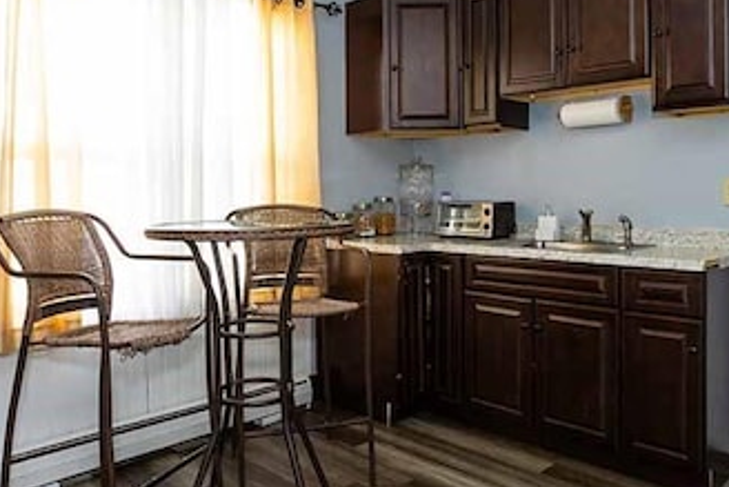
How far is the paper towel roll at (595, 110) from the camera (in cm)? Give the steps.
Endpoints: (558, 118), (633, 108)
True span: about 37.6 cm
Span in pixels = sqrt((633 - 558)^2 + (118 - 108)^2) = 76 px
Focal length: about 660 px
Distance = focal length * true span / span in pixels = 660 * 37.6 / 76 = 326.5 cm
